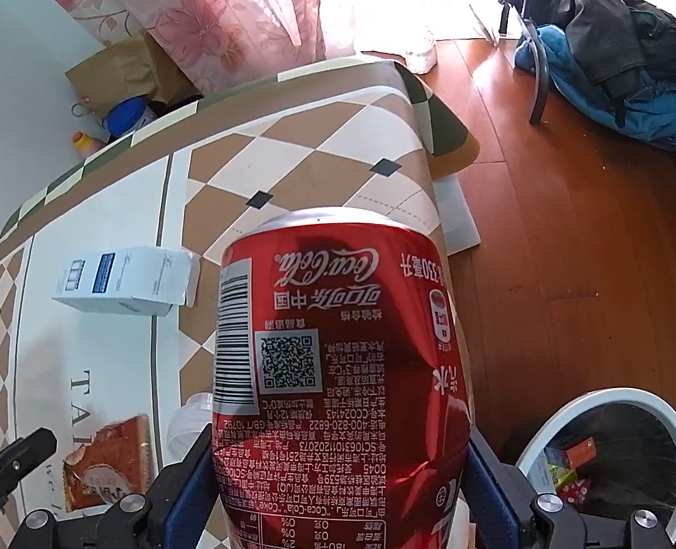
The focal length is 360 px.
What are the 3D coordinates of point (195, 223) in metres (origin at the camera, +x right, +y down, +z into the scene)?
(-0.099, -0.038, 0.241)

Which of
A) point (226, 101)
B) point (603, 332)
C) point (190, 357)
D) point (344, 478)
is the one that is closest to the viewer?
point (344, 478)

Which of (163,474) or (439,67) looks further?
(439,67)

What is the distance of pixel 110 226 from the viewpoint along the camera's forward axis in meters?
0.271

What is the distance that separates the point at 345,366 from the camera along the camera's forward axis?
3.16 inches

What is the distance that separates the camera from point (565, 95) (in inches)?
24.78

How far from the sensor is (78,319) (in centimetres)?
24.7

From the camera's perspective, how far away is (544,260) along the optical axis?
0.599m

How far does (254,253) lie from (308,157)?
164 millimetres

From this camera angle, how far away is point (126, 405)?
0.207 meters

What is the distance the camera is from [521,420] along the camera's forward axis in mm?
515

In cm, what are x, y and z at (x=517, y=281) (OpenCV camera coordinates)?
(32.2, 0.4, 59.9)

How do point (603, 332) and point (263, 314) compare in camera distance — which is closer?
point (263, 314)

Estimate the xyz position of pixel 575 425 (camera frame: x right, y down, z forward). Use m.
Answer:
(0.336, 0.196, 0.396)

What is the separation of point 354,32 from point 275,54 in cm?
19.3

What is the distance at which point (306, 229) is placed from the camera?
0.283 feet

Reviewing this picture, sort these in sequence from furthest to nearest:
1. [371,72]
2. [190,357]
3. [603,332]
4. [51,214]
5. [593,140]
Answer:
[593,140] → [603,332] → [51,214] → [371,72] → [190,357]

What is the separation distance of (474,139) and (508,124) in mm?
409

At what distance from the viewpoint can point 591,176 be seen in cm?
63.2

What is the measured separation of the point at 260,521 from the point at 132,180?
1.007ft

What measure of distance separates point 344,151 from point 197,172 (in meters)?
0.115

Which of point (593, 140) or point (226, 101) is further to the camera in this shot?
point (593, 140)

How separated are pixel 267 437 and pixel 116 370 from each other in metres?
0.201
